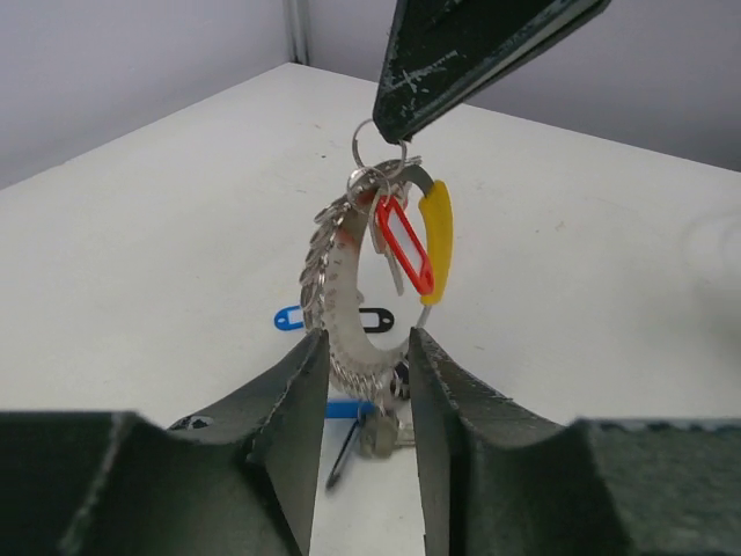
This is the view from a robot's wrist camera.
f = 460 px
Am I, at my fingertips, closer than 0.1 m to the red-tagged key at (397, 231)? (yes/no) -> Yes
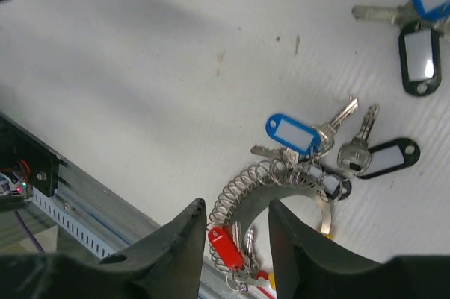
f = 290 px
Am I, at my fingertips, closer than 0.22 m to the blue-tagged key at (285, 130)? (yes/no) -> Yes
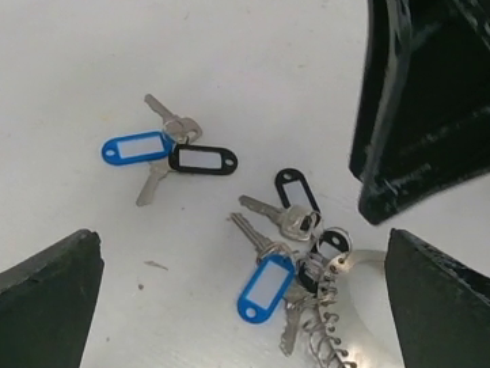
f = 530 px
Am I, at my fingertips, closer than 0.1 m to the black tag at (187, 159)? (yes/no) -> No
